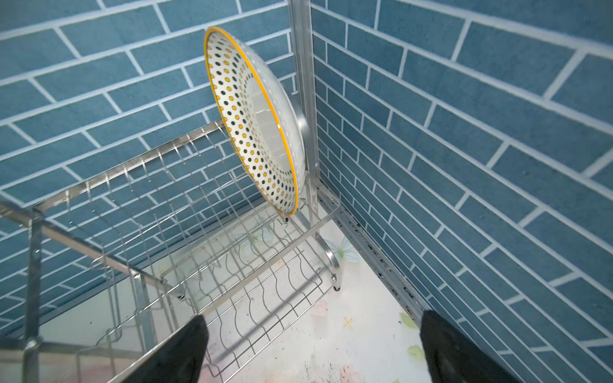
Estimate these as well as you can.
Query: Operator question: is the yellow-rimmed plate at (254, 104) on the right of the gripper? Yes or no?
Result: no
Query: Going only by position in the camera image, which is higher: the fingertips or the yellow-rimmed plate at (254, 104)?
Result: the yellow-rimmed plate at (254, 104)
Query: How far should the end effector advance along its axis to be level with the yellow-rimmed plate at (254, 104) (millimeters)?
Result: 253 mm
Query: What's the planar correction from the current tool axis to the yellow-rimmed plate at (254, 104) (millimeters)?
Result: 78 mm to the left, 63 mm up
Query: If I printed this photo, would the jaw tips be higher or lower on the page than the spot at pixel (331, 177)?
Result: lower
